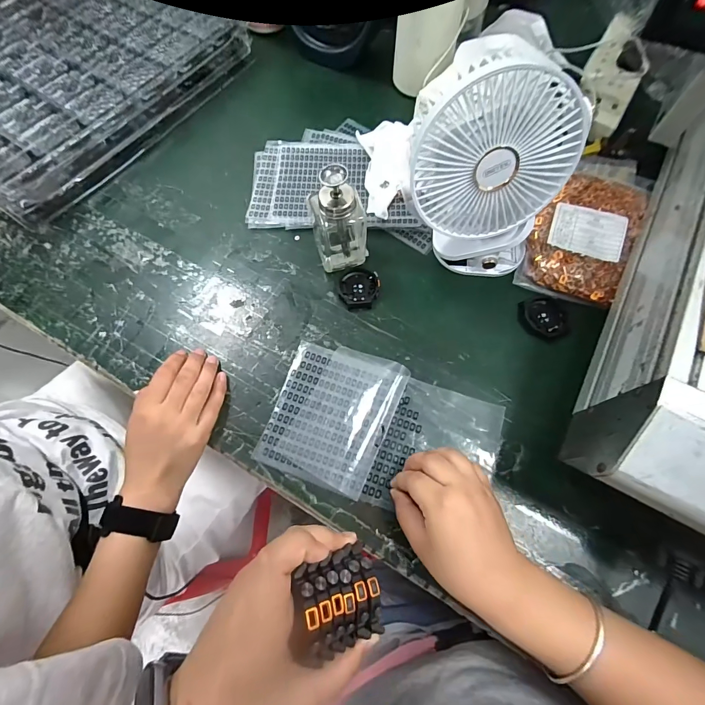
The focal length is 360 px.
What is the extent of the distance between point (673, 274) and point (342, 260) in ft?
1.023

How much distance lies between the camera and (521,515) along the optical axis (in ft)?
1.114

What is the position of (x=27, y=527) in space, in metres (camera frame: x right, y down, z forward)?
(-0.264, 0.143, 0.296)

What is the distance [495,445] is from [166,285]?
41.4 centimetres

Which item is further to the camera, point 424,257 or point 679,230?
point 424,257

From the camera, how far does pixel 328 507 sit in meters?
0.348

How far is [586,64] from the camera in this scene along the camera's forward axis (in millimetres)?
536

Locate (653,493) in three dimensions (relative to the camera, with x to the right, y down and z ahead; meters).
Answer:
(0.197, 0.092, 0.238)

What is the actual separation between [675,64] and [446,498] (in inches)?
25.13

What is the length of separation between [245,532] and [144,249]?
43.7 centimetres

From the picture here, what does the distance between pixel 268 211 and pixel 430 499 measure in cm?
39.0

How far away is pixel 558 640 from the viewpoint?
24.8 centimetres

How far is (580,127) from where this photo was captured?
0.308m

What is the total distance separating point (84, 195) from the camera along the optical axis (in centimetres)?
49.9

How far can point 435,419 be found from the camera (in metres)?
0.376

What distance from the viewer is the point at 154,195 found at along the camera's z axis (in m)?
0.496

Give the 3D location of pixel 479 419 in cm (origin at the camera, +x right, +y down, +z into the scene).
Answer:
(13.0, 6.9, 37.4)

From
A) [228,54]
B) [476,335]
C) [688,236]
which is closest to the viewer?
[688,236]

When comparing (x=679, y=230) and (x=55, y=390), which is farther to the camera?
(x=55, y=390)

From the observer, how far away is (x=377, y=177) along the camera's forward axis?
0.481 meters

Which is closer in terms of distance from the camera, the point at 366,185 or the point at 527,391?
the point at 527,391

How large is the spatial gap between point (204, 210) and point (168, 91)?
0.659 feet

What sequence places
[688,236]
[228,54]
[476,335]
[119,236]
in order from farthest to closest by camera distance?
[228,54], [119,236], [476,335], [688,236]
